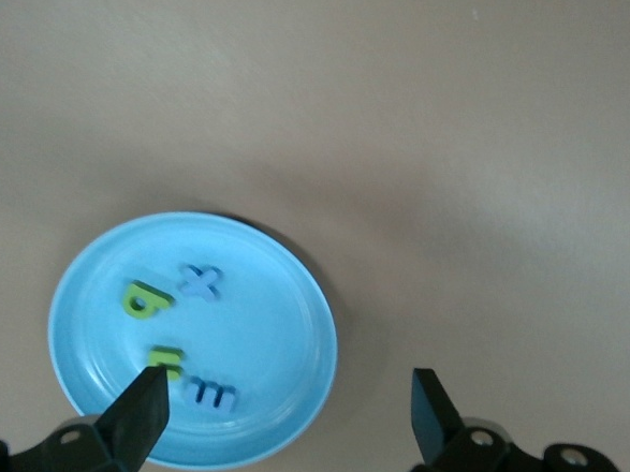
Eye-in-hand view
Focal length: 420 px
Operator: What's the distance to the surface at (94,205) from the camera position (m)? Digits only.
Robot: 0.288
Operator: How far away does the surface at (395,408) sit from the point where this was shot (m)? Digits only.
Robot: 0.338
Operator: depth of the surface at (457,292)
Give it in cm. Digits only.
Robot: 31.4
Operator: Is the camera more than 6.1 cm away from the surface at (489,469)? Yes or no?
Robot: Yes
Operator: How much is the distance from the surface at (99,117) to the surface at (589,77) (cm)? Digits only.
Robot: 33.0
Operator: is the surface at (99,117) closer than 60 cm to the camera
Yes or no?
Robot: Yes
